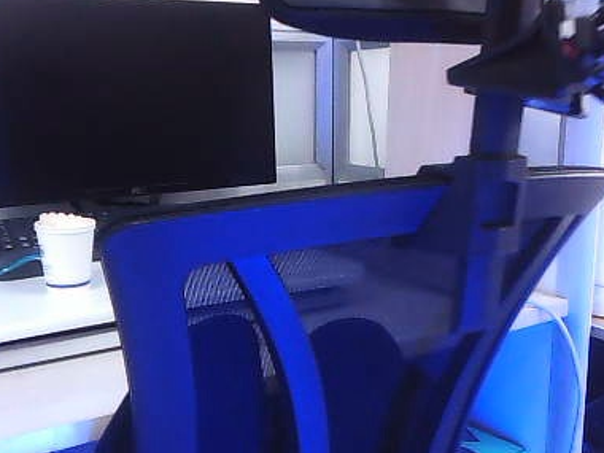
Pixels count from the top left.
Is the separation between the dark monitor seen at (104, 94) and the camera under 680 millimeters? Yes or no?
No.
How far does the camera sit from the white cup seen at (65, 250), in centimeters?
92.1 centimeters.
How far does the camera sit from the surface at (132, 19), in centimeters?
120.4 centimeters.
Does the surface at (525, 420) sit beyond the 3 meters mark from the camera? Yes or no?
No.
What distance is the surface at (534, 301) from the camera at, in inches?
42.1 inches.
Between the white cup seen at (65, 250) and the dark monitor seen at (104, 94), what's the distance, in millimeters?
375 millimeters.
